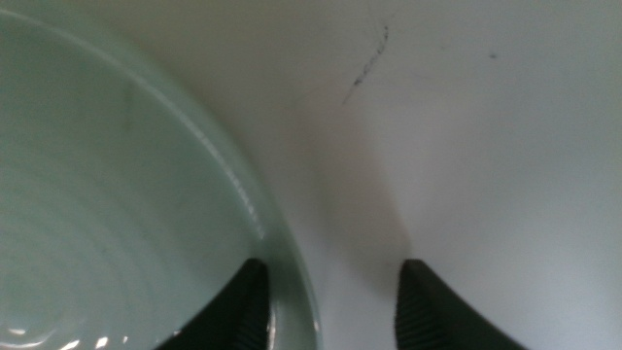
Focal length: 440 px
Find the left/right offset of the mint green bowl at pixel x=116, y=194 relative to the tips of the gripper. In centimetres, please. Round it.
6 to the left
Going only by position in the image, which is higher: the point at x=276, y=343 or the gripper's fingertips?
the gripper's fingertips
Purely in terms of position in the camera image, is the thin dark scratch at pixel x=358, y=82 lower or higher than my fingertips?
higher
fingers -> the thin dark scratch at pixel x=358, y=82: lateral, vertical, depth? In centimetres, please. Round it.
1 to the right, then 6 up, then 1 forward
